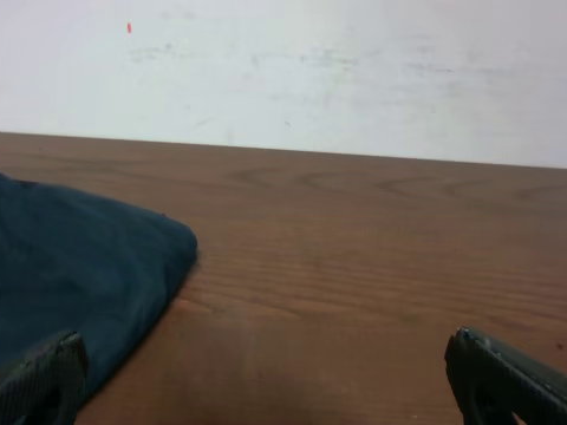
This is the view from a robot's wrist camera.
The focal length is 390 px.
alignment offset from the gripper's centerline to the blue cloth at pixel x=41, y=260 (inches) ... 7 left / 4 down
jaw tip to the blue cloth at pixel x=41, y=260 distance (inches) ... 11
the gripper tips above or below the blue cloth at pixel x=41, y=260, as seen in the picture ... below
